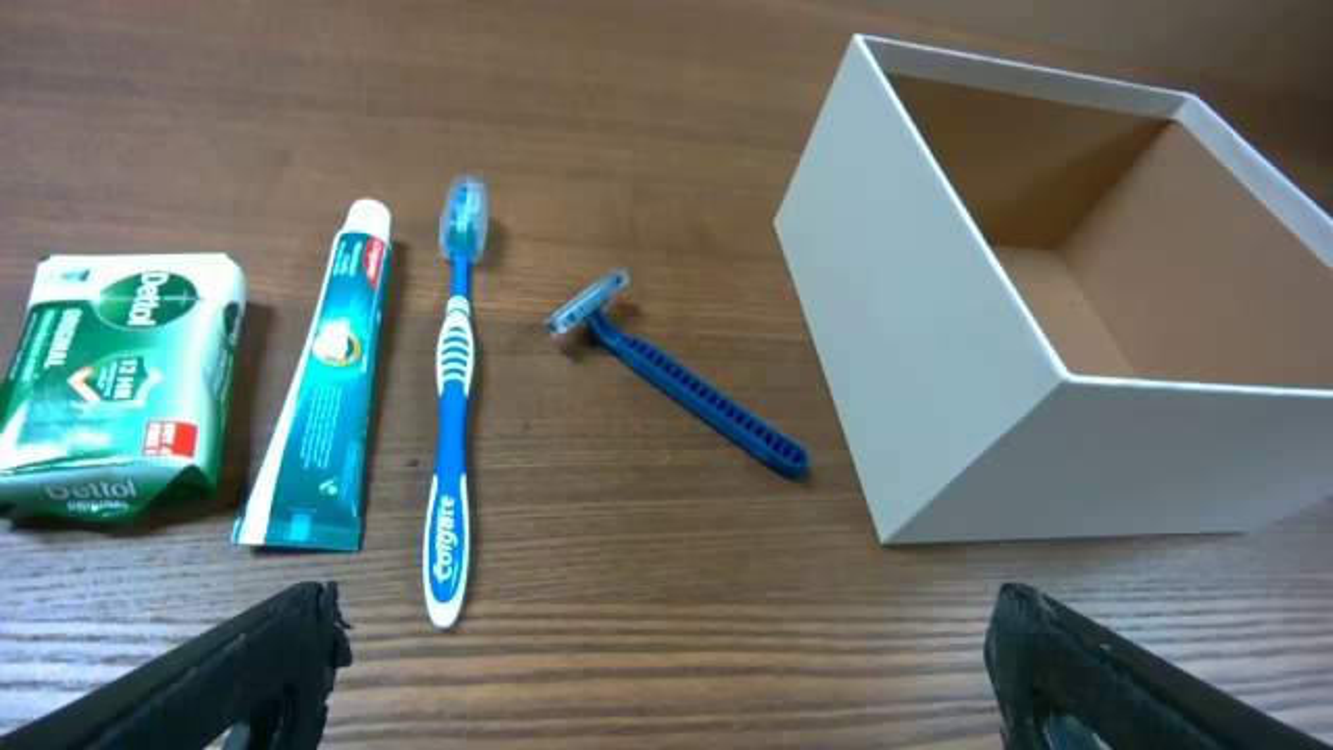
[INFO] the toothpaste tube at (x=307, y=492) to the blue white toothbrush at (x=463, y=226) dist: 12.4 centimetres
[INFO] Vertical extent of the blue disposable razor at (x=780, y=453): 1.7 centimetres
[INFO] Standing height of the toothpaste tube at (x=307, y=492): 2.3 centimetres
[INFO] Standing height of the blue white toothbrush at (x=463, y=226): 2.4 centimetres
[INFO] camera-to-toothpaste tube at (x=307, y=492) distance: 20.6 centimetres
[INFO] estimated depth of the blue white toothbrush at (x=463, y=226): 27.8 centimetres
